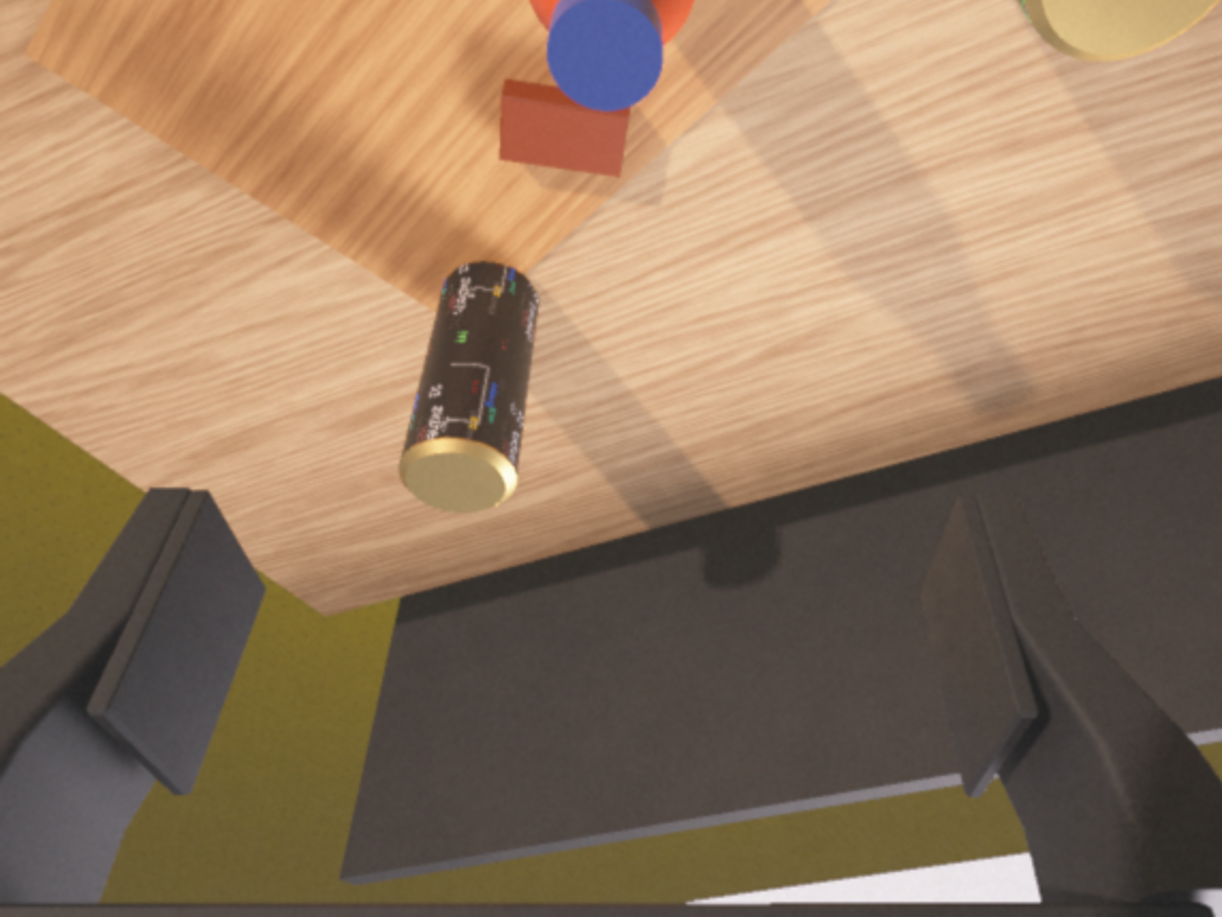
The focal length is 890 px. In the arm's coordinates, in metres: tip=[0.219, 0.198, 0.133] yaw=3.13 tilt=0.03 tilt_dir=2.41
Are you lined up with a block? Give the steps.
Block: at (560, 131)
Where the gripper would land: (618, 28)
Gap right in the picture ≈ -0.034 m
Gap up in the picture ≈ -0.112 m
Picture right, in the arm's axes = (cos(yaw), sin(yaw)) = (cos(3.13), sin(3.13)) = (-1.000, 0.012)
Picture up, in the arm's axes = (-sin(yaw), cos(yaw)) = (-0.012, -1.000)
Move = gap right · picture right + gap up · picture up = -0.034 · (-1.000, 0.012) + (-0.112) · (-0.012, -1.000) = (0.035, 0.112) m
Target = tip + move = (0.219, 0.198) + (0.035, 0.112) = (0.254, 0.310) m
Distance to move = √(0.035² + 0.112²) = 0.117 m
Lined up (within 0.02 m)? 0.117 ≥ 0.02, so no
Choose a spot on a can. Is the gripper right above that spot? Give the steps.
Can: at (473, 390)
Where the gripper would land: (618, 28)
Gap right in the picture ≈ -0.076 m
Gap up in the picture ≈ -0.198 m
Picture right, in the arm's axes = (cos(yaw), sin(yaw)) = (cos(3.13), sin(3.13)) = (-1.000, 0.012)
Picture up, in the arm's axes = (-sin(yaw), cos(yaw)) = (-0.012, -1.000)
Move = gap right · picture right + gap up · picture up = -0.076 · (-1.000, 0.012) + (-0.198) · (-0.012, -1.000) = (0.078, 0.197) m
Target = tip + move = (0.219, 0.198) + (0.078, 0.197) = (0.297, 0.395) m
Distance to move = √(0.078² + 0.197²) = 0.212 m
Lined up (within 0.02 m)? 0.212 ≥ 0.02, so no
